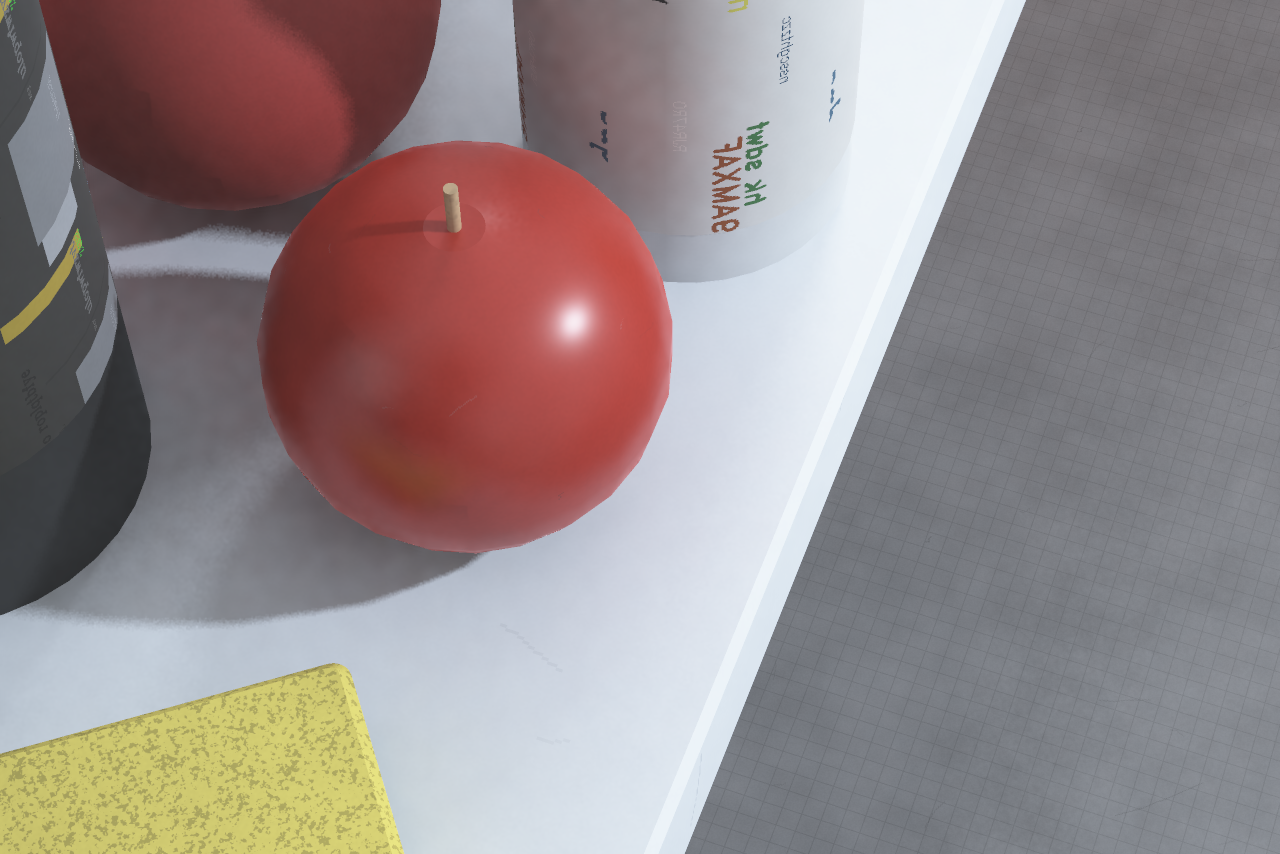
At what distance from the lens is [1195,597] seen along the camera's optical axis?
1.477 m

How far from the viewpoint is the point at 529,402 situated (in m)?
0.470

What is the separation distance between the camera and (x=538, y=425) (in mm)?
473

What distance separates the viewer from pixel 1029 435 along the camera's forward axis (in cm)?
153.7

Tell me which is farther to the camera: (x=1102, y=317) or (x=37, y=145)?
(x=1102, y=317)

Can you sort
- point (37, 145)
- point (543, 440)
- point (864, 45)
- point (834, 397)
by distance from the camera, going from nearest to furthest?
point (37, 145) < point (543, 440) < point (834, 397) < point (864, 45)

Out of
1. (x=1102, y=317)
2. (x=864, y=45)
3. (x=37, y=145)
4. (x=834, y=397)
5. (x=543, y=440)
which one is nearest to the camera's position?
(x=37, y=145)

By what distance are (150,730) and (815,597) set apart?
1.024 meters

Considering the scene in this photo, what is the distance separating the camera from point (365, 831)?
1.508 ft

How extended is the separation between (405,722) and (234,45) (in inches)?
4.99

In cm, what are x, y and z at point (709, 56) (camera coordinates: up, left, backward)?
(6.6, -1.2, -50.1)

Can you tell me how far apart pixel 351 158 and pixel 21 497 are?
0.097 m

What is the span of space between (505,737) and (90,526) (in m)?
0.086

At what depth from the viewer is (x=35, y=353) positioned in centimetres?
46.8

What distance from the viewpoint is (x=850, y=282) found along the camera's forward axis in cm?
55.4

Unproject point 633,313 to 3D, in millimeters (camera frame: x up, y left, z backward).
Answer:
(20, 1, -483)

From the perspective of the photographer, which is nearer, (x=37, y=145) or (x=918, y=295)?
(x=37, y=145)

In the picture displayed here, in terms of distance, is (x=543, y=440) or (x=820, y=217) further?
(x=820, y=217)

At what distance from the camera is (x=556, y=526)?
0.495 meters

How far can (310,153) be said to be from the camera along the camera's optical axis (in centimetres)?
52.9

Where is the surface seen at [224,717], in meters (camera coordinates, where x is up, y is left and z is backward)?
(-0.049, 0.070, -0.472)

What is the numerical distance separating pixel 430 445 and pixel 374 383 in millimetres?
14

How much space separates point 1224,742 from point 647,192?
3.164 ft
